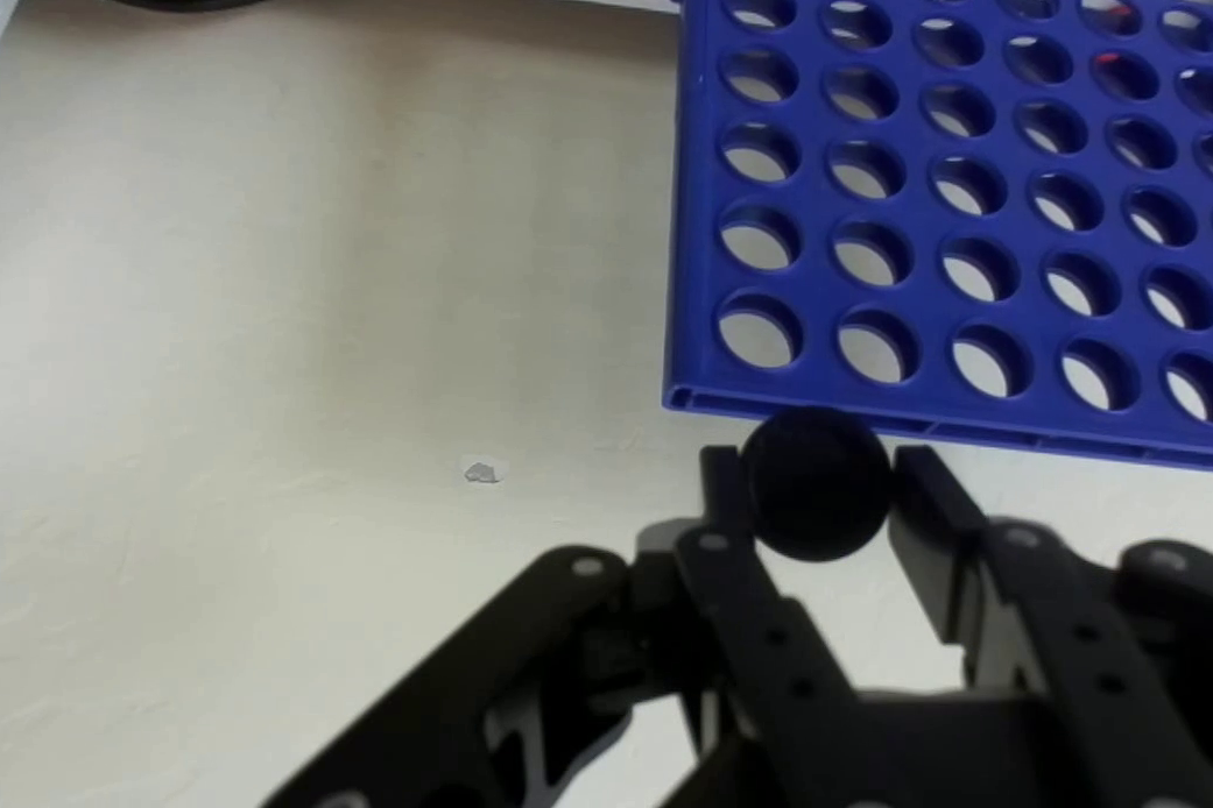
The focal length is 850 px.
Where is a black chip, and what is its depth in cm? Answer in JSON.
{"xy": [816, 490], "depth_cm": 17.4}
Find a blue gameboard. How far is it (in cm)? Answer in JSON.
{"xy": [1017, 192], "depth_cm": 25.3}
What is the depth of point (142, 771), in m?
0.303
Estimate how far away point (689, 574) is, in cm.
11.8
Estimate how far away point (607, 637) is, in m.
0.115
